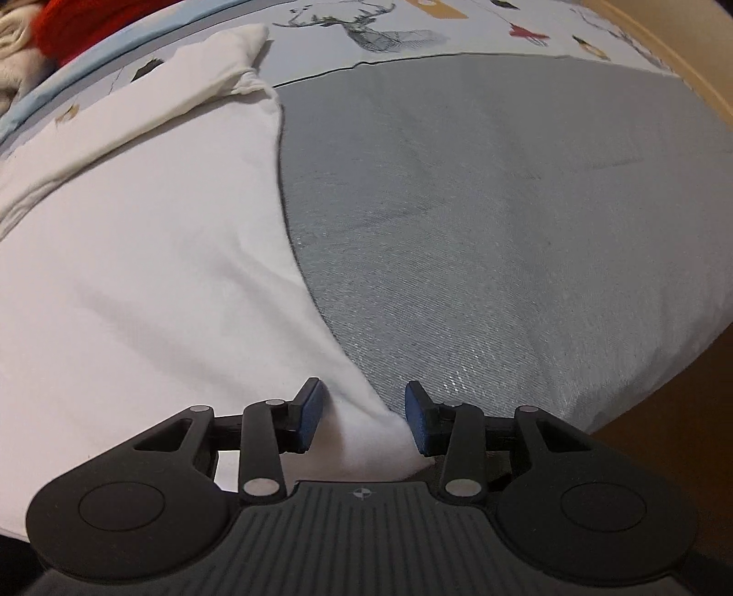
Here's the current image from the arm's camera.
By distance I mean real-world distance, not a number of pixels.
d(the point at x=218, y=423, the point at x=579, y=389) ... 17.6 cm
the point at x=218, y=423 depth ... 8.8 cm
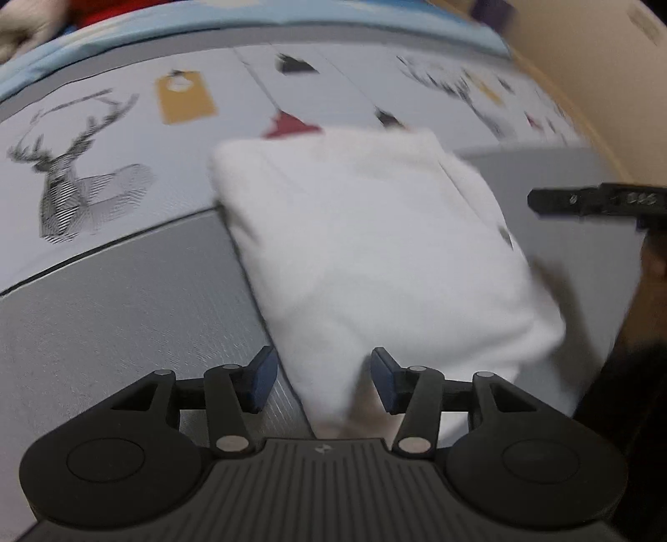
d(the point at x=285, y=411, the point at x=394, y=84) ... 46.8 cm
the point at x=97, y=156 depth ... 22.5 cm
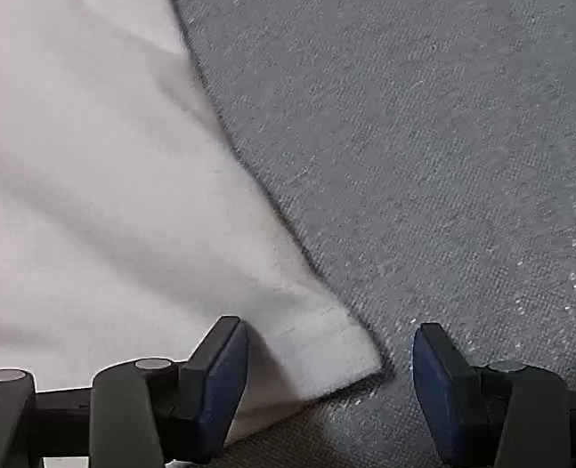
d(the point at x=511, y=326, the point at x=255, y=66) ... 10.6 cm
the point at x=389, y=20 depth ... 19.3 cm
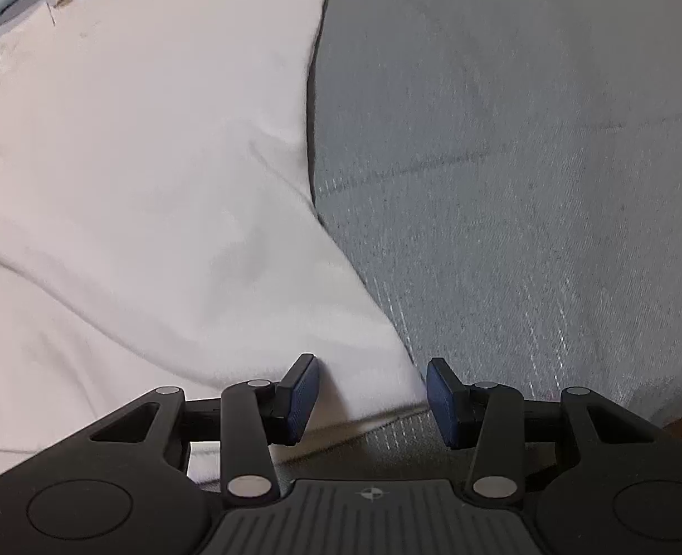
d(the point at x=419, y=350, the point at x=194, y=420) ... 10.9 cm
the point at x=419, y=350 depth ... 17.4 cm
